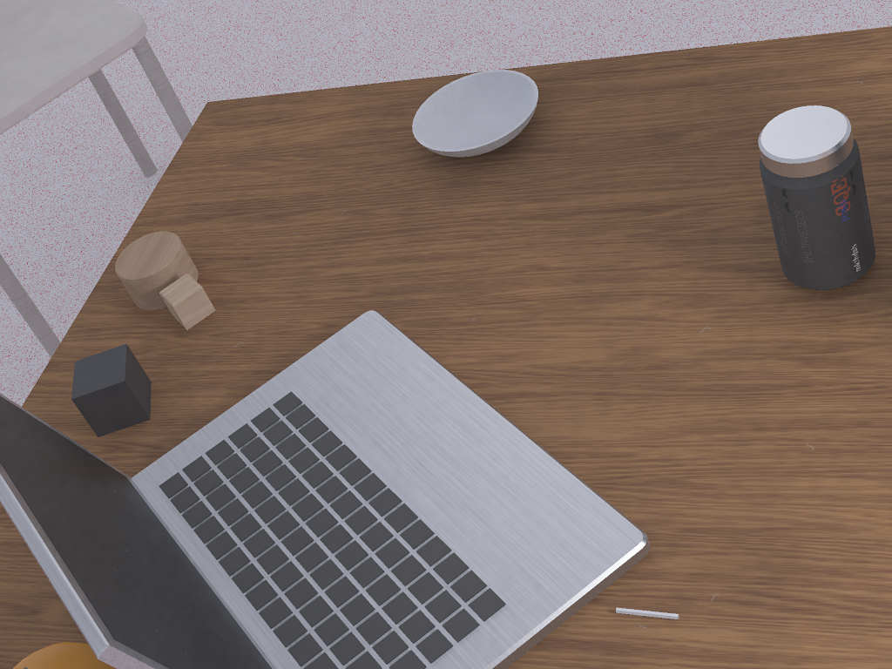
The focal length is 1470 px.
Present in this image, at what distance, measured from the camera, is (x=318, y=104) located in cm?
131.5

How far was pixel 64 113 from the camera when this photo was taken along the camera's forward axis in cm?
318.4

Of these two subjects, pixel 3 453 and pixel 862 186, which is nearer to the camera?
pixel 3 453

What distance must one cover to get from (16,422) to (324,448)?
19.8cm

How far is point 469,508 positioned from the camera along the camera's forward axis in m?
0.89

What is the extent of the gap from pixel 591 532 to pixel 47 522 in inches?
12.04

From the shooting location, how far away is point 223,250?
47.11 inches

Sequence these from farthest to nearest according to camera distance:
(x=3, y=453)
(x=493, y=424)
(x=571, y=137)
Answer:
1. (x=571, y=137)
2. (x=493, y=424)
3. (x=3, y=453)

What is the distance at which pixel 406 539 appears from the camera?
35.06 inches

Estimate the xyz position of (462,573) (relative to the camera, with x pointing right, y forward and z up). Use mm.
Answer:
(10, 859, -140)

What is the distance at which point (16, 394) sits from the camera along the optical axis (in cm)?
250.5

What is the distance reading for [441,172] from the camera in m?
1.18

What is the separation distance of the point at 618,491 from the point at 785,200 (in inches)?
8.09

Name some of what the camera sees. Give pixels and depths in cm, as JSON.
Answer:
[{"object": "block", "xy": [111, 390], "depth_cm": 104.8}]

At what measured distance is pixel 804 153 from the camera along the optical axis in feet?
2.88

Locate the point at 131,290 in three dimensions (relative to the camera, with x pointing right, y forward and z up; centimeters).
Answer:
(-24.8, 115.8, 3.5)

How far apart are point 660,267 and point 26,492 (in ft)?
1.51
